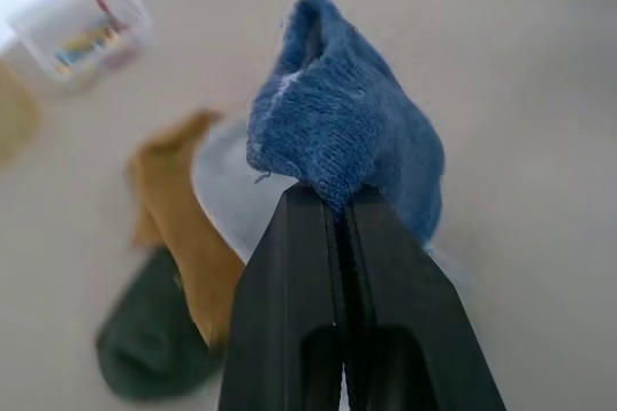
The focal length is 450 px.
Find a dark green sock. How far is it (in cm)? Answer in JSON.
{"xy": [153, 355], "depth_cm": 23.1}
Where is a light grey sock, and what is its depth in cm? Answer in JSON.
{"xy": [228, 190], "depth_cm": 25.7}
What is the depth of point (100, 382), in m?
0.240
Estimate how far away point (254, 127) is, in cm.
10.1
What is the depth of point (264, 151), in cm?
9.7
